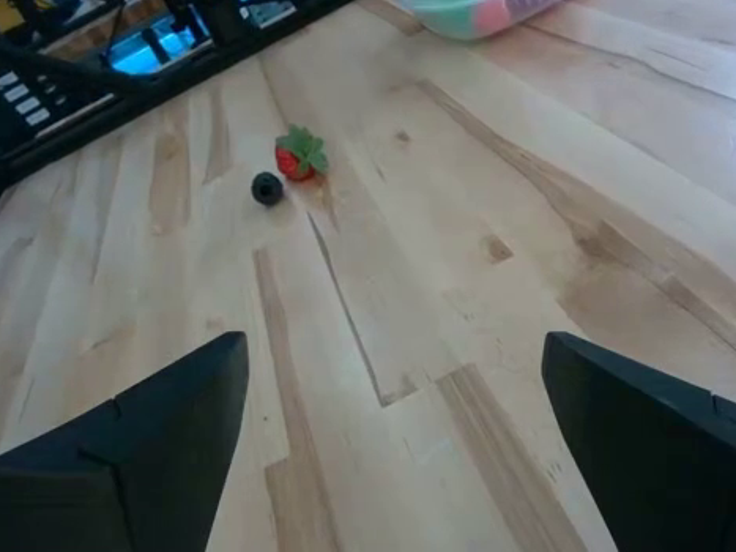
distance camera the red strawberry at 303,163
Reply in plain English. Somewhere near 0.374 m.
Width of the red strawberry at 303,163 please. Reply in plain English. Something like 0.036 m.
depth from camera for the small dark ball at 267,186
Reply in plain English. 0.374 m.
